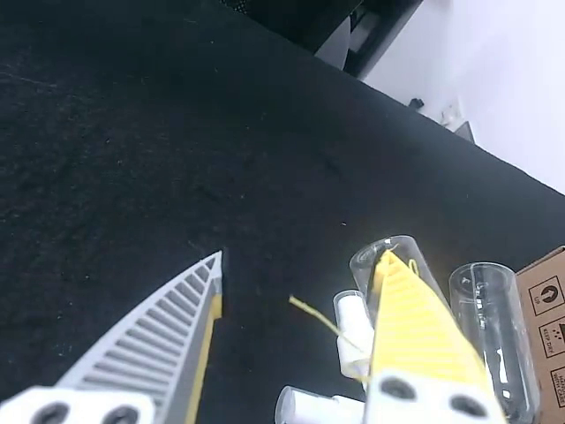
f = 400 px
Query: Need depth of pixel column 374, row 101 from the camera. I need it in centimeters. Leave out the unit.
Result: 39.0
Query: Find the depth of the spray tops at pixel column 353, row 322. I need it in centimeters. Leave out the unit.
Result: 20.6
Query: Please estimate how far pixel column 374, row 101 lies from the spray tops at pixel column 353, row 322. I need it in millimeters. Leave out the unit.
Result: 251
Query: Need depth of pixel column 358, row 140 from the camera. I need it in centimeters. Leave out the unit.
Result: 33.7
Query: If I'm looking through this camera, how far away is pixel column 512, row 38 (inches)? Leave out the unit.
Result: 53.7
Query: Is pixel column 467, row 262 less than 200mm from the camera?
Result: No.
